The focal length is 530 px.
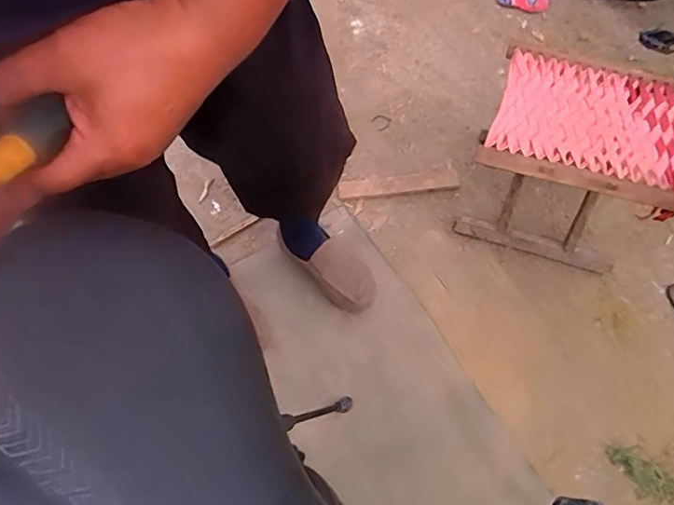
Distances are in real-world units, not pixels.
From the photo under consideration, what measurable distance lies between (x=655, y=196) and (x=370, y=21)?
2.698ft

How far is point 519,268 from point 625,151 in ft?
1.038

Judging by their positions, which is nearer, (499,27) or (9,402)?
(9,402)

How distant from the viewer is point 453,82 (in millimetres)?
1201

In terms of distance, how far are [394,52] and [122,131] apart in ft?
3.668

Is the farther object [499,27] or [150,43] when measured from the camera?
[499,27]

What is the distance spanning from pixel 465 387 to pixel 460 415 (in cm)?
5.0

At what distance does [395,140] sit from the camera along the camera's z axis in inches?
45.96

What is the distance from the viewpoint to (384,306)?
102.0 centimetres

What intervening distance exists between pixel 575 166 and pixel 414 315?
0.400 meters

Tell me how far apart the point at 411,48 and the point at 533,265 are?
0.604 meters

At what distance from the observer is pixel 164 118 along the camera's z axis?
28.5cm

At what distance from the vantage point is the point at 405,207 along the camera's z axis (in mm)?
1097

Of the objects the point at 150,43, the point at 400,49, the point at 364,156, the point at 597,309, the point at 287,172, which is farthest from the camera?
the point at 400,49

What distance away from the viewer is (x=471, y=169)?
113.0 cm

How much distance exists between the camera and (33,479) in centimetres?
16.6

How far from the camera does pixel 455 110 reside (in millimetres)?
1169

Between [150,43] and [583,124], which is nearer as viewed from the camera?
[150,43]

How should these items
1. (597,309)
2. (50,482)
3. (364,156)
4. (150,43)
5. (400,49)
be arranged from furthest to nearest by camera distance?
(400,49)
(364,156)
(597,309)
(150,43)
(50,482)

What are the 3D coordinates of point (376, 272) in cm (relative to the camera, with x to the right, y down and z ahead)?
(8.0, 3.9, 104.1)

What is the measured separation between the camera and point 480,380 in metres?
0.950

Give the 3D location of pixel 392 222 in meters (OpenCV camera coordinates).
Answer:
(0.117, -0.063, 1.088)

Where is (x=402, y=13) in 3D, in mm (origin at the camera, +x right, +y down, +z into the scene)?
(166, -598, 1301)
